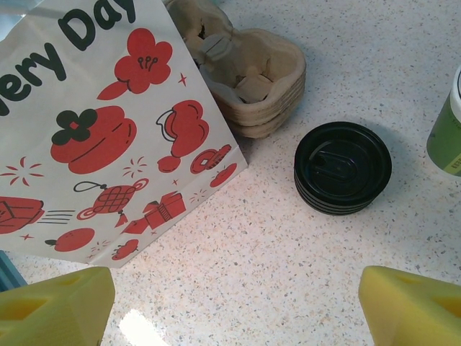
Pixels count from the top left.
[request] Hit the bag at (117, 140) from its left side, as seen in the image: would it move toward the picture's middle?
a) no
b) yes
[reply] b
[request] Sharing only one half of the picture, right or left, which half would mostly leave out the glossy round black lid at (343, 163)?
a) right
b) left
[reply] b
[request] If you faced the camera, which of your ears, left or right, would be nearer to the bag at (117, 140)?
a) right
b) left
[reply] a
